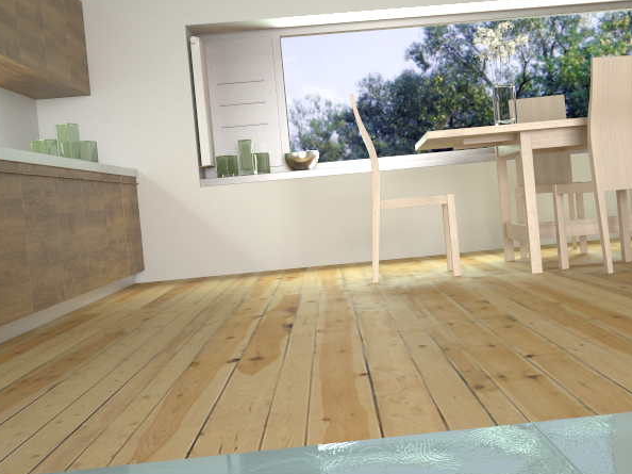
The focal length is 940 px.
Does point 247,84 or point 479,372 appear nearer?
point 479,372

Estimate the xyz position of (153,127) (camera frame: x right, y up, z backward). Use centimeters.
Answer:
(-114, 78, -674)

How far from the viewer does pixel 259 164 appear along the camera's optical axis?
6.92 meters

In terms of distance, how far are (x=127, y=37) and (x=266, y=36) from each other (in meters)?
1.03

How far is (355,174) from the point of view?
675 cm

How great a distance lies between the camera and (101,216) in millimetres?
5627

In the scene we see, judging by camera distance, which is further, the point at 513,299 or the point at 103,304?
the point at 103,304

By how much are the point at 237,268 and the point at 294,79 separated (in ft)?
4.99

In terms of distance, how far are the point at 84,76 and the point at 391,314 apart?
378cm

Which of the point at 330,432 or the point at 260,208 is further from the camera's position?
the point at 260,208

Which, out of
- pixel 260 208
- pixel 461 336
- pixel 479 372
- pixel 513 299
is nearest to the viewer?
pixel 479 372

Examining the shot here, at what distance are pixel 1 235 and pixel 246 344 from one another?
4.16 feet

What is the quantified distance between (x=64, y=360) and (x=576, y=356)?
1.76 metres

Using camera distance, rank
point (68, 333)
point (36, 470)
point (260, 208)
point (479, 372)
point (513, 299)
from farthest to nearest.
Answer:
point (260, 208), point (68, 333), point (513, 299), point (479, 372), point (36, 470)

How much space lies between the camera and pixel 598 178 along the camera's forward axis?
14.4ft

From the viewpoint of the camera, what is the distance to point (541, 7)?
7.09 meters

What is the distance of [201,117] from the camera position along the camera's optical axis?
6.76 m

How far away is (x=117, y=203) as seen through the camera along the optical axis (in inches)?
240

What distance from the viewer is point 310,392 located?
232 centimetres

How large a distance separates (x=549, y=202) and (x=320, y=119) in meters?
1.83

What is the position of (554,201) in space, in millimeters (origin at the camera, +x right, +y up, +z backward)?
(1234, 181, -4802)

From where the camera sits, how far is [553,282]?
4212 millimetres

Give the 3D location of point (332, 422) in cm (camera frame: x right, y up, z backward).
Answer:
(4, -39, -198)
